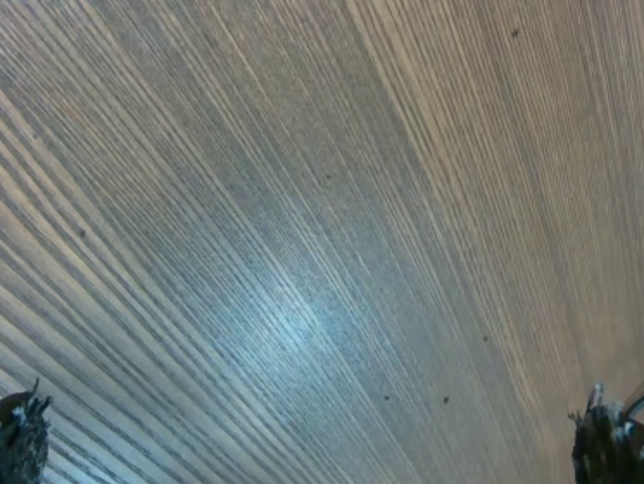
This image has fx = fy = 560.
Relative to the camera, pixel <467, 220> sits at a depth of 28.7 centimeters.
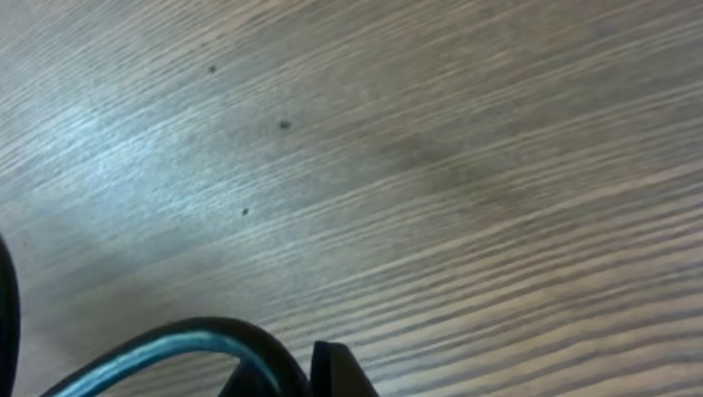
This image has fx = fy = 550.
Relative to the camera, pixel <125, 34> sits at a depth of 26.4 centimeters.
